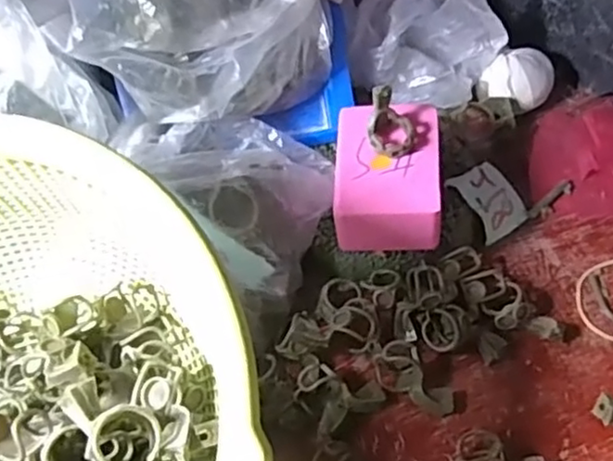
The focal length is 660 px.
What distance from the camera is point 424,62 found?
38.6 cm

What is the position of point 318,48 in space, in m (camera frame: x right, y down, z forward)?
(0.007, -0.093, 0.346)

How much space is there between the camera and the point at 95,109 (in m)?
0.30

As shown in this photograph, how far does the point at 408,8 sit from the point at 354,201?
141 millimetres

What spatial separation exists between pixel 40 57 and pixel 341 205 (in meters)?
0.14

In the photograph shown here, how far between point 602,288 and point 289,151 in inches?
6.67

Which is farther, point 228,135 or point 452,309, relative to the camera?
point 228,135

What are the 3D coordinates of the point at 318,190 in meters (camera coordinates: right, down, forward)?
(0.007, -0.019, 0.326)

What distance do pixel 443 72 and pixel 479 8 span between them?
0.130 ft

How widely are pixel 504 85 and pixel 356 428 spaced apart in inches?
8.51

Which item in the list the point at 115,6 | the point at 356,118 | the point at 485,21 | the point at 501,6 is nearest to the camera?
the point at 115,6

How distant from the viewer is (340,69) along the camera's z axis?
35.8cm

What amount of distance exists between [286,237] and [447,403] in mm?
105

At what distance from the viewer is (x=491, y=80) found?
386 mm

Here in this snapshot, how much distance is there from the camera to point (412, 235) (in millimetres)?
301

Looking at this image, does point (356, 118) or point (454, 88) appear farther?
point (454, 88)

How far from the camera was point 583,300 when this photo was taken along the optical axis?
313 millimetres

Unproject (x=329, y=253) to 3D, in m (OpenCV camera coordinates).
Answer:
(0.012, 0.012, 0.334)

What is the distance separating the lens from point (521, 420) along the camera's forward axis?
280 millimetres

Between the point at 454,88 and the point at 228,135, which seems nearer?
the point at 228,135

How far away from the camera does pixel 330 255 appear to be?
334mm

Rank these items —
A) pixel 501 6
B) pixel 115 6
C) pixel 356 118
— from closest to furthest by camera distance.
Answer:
pixel 115 6, pixel 356 118, pixel 501 6

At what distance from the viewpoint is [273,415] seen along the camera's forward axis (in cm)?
28.4
